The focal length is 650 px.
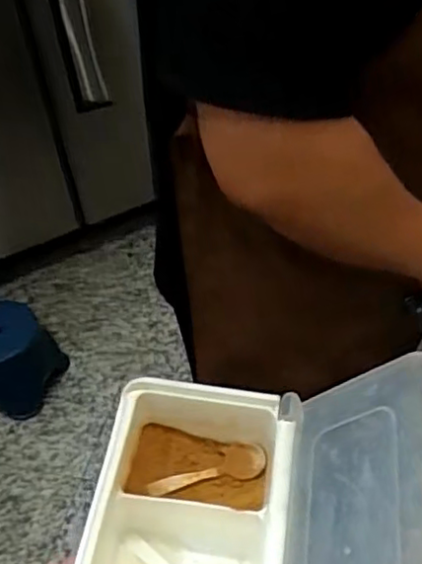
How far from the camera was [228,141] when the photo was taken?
46.0 centimetres

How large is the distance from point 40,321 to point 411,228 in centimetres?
172.2

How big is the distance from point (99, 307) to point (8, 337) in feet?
1.370

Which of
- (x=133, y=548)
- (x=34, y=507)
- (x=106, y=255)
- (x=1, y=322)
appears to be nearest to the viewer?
(x=133, y=548)

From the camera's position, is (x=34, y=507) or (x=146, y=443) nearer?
(x=146, y=443)

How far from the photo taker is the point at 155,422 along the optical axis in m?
0.456

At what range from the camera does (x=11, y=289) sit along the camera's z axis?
2.226 m

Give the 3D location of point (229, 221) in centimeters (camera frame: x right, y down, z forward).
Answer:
(1.9, -5.8, 65.0)

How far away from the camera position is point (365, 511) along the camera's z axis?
336mm

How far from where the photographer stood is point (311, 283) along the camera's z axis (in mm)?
640

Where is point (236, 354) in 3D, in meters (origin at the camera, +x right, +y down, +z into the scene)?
(0.028, 0.081, 0.727)

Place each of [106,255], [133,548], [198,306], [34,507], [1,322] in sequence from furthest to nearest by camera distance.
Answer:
1. [106,255]
2. [1,322]
3. [34,507]
4. [198,306]
5. [133,548]

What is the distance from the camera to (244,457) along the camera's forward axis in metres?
0.457

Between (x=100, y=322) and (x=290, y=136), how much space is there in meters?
1.688

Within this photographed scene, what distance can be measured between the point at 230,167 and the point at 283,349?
289mm

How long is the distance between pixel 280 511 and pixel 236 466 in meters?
0.074

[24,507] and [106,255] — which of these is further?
[106,255]

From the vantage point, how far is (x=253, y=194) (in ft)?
1.630

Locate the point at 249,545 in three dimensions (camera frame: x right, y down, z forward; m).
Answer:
(0.026, 0.178, 0.423)

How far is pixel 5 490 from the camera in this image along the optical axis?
1.651 m

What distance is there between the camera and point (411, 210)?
1.759 feet

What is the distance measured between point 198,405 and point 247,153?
177 mm
